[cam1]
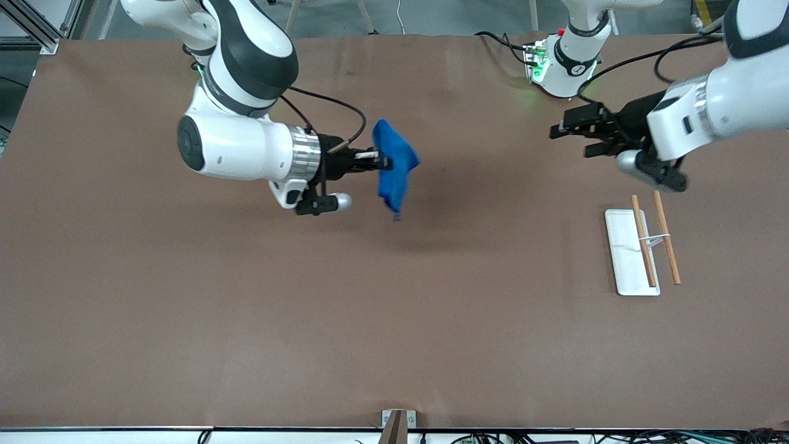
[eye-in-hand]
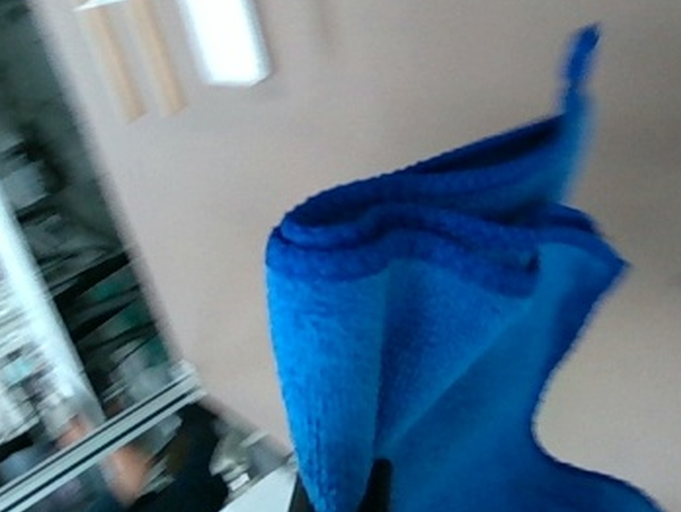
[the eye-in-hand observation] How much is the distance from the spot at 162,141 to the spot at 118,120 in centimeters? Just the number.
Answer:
14.7
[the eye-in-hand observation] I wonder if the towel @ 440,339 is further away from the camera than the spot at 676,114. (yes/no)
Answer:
no
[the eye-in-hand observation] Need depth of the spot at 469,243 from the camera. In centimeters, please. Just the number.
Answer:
14.6
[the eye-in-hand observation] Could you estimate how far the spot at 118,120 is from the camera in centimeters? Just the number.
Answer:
118.8
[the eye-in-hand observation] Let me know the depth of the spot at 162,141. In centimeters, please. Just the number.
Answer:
108.5
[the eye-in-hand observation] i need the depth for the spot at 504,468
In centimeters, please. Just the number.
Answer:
17.7
